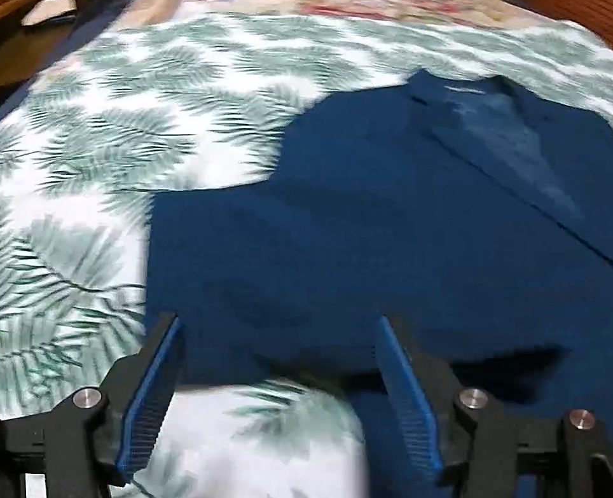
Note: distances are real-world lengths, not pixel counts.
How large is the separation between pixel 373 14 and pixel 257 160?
0.652 metres

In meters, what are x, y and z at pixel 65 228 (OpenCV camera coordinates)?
(-0.174, -0.013, 0.248)

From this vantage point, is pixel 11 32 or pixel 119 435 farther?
pixel 11 32

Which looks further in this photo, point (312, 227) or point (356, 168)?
point (356, 168)

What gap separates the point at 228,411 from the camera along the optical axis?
0.560 ft

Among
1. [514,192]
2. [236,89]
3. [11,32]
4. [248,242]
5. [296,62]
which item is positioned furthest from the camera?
[11,32]

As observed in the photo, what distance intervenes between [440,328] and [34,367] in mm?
220

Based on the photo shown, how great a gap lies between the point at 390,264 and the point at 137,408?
17.3 cm

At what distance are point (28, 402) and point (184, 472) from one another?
93 mm

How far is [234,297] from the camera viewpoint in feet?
0.681

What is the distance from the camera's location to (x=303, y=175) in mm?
276

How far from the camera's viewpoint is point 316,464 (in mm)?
156

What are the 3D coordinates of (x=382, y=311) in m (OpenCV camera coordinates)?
(0.040, 0.033, 0.203)

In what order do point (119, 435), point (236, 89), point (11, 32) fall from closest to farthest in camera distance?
point (119, 435) < point (236, 89) < point (11, 32)

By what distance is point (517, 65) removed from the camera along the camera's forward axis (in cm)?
55.4

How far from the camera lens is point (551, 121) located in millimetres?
390

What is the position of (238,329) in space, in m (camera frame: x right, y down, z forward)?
(-0.034, 0.041, 0.197)

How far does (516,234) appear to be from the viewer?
0.794 feet

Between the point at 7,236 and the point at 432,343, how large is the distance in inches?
11.86

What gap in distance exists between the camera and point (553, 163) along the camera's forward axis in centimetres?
33.2

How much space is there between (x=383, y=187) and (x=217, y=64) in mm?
326

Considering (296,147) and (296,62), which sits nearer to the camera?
(296,147)

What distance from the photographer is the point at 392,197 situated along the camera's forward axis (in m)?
0.260
